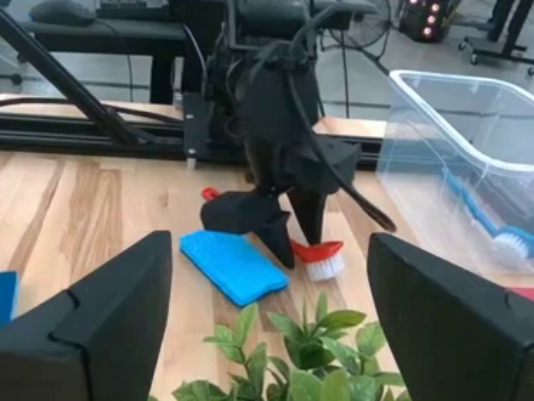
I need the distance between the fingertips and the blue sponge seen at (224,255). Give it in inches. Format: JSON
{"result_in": 14.9}

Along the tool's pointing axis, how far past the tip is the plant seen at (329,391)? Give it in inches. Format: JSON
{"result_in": 1.8}

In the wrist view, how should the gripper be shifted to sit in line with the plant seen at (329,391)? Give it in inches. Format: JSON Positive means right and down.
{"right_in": 1.2, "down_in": 3.6}

